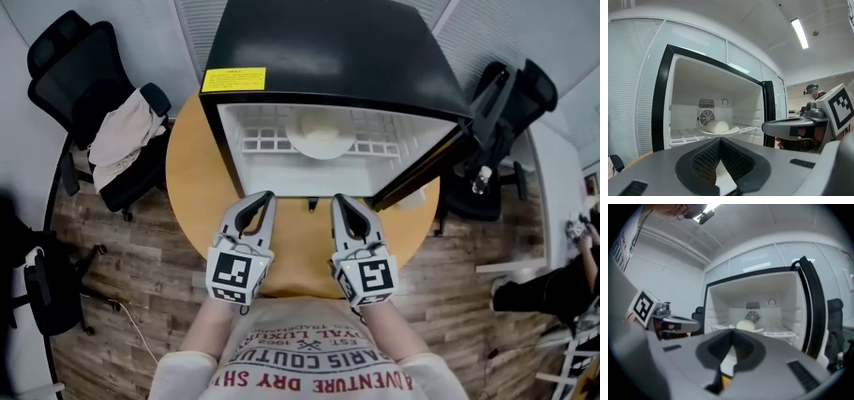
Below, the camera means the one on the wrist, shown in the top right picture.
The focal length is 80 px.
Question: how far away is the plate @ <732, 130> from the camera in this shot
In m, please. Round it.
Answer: 0.27m

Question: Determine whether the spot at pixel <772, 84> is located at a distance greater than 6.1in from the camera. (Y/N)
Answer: Y

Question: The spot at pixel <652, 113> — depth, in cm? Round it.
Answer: 9cm

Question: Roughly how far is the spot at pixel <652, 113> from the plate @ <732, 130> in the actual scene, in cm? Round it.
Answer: 24cm

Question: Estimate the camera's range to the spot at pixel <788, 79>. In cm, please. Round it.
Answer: 302cm

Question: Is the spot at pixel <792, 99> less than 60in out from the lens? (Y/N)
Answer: N

